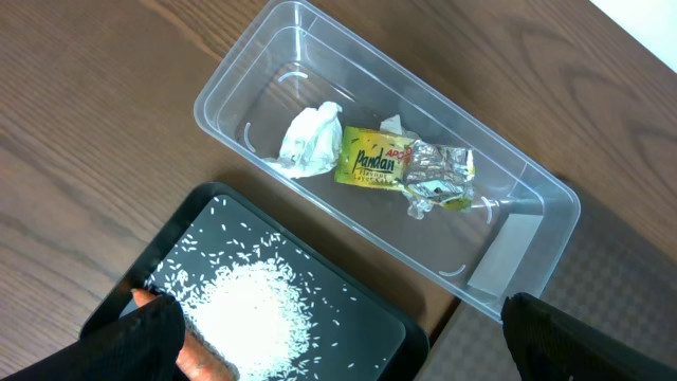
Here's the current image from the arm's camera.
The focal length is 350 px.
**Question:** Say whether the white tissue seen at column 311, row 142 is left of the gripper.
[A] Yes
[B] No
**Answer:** A

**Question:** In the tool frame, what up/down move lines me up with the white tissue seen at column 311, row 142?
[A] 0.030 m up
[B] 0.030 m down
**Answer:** B

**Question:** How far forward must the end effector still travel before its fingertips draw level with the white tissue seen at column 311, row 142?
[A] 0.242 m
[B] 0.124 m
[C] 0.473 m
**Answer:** A

